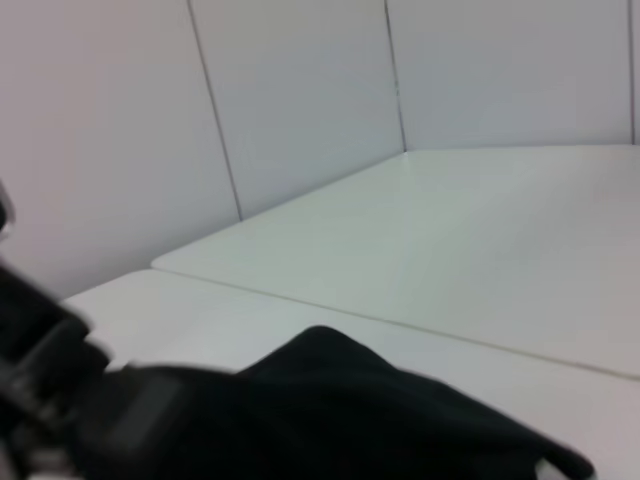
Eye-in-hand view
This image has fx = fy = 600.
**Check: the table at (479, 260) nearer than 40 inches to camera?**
yes

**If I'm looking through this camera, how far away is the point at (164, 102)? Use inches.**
32.7 inches

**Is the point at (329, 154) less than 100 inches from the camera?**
yes

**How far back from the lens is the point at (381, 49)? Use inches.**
43.1 inches

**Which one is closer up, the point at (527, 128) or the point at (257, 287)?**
the point at (257, 287)

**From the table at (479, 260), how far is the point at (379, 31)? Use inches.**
25.1 inches

